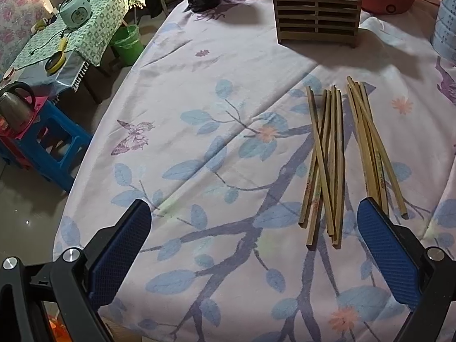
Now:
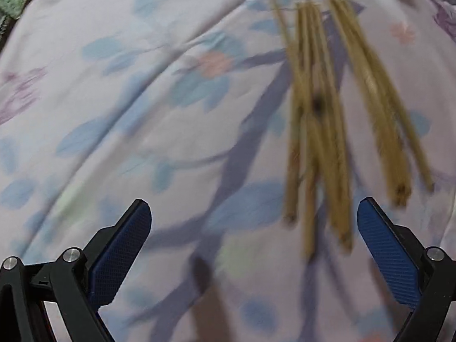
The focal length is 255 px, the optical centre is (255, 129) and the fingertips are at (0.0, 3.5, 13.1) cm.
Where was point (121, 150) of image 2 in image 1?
[207, 179]
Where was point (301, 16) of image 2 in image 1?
[326, 100]
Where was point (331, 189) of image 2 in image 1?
[328, 209]
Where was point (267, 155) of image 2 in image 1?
[293, 187]
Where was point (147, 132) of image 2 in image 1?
[224, 171]
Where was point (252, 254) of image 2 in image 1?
[275, 243]
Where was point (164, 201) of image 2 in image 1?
[230, 209]
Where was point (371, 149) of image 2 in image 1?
[361, 187]
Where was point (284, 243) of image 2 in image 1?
[296, 238]
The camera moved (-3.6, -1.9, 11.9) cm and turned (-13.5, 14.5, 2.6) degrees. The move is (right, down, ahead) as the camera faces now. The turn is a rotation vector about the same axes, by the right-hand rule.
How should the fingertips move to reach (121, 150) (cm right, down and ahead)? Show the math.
In image 1: (207, 179)
Lens distortion: large, but it has little effect on this depth
With the camera's turn undone = (207, 179) rotated by (13.5, -14.5, -2.6) degrees = (138, 123)
Parallax in y = 123 - 150 = -27 px
Pixels from centre = 123 - 129 = -6 px
Depth = (focal length * move down - pixels from centre * move ahead) / parallax = (255 * (-1.9) - (-6) * 11.9) / (-27) = (-484.5 - (-71.4)) / (-27) = -413.1 / (-27) = 15.3 cm
Right of the camera: about -9.0 cm
Down from the camera: about 1.4 cm
From the fingertips = (right, down, depth) - fingertips = (-9.0, 1.4, 15.3) - (0.0, 3.5, 13.1) = (-9.0, -2.1, 2.2) cm
Between the fingers? no
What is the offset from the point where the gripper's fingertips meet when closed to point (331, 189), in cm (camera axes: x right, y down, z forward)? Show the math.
In image 1: (328, 209)
Lens distortion: small
With the camera's turn undone = (328, 209) rotated by (13.5, -14.5, -2.6) degrees = (262, 143)
Parallax in x = 262 - 331 = -69 px
Pixels from centre = 262 - 255 = 7 px
Depth = (focal length * move right - pixels from centre * move ahead) / parallax = (255 * (-3.6) - 7 * 11.9) / (-69) = (-918 - 83.3) / (-69) = -1001.3 / (-69) = 14.5 cm
Right of the camera: about 4.5 cm
Down from the camera: about 3.6 cm
From the fingertips = (right, down, depth) - fingertips = (4.5, 3.6, 14.5) - (0.0, 3.5, 13.1) = (4.5, 0.1, 1.4) cm
Between the fingers? maybe
